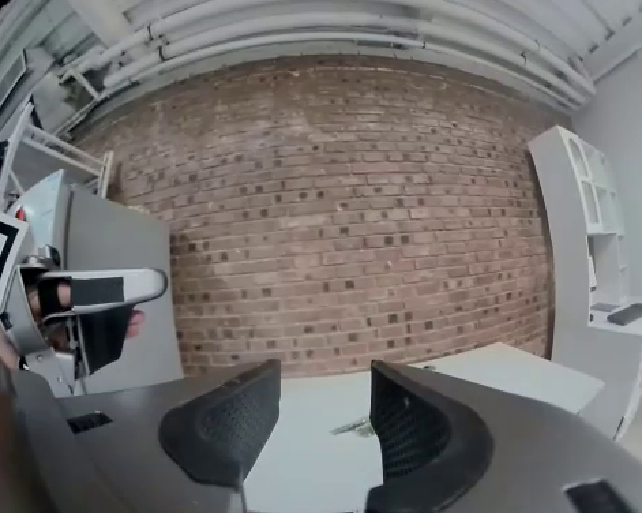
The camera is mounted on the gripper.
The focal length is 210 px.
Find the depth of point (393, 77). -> 97.6 centimetres
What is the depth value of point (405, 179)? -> 91.7 centimetres
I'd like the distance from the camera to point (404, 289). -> 87.5 centimetres
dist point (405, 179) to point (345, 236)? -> 41.2 centimetres
